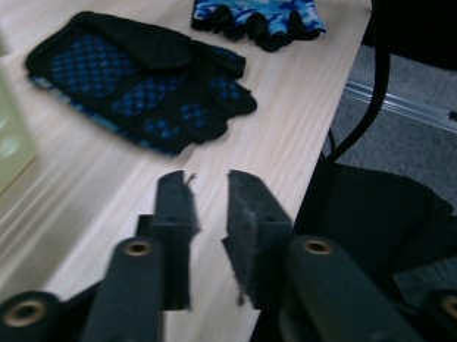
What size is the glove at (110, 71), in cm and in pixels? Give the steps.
Real size ≈ 12.3 cm
Endpoints: (39, 46), (235, 115)
Apparent size = sqrt((235 - 39)^2 + (115 - 46)^2) = 208 px
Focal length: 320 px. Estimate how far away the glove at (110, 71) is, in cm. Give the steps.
Distance from the camera = focal length * real size / apparent size = 320 * 12.3 / 208 = 18.9 cm
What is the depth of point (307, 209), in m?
0.27
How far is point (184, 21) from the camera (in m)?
0.23
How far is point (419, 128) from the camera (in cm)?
113.3
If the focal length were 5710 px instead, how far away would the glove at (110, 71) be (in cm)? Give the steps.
Distance from the camera = focal length * real size / apparent size = 5710 * 12.3 / 208 = 337.7 cm
